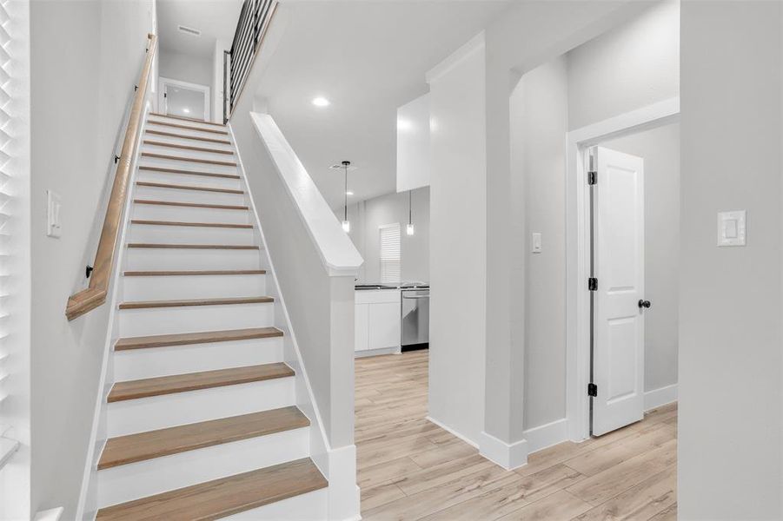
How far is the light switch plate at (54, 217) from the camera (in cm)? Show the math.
Edge pixels: (53, 191), (53, 237)
Physical span ≈ 12.4 cm
Span in pixels = 237 - 191 = 46 px
Focal length ≈ 400 px
Depth = focal length × physical span / span in pixels = 400 × 12.4 / 46 = 107.8 cm
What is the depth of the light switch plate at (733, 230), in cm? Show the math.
Edge pixels: (732, 210), (732, 246)
Physical span ≈ 11.7 cm
Span in pixels = 246 - 210 = 36 px
Depth = focal length × physical span / span in pixels = 400 × 11.7 / 36 = 130.0 cm
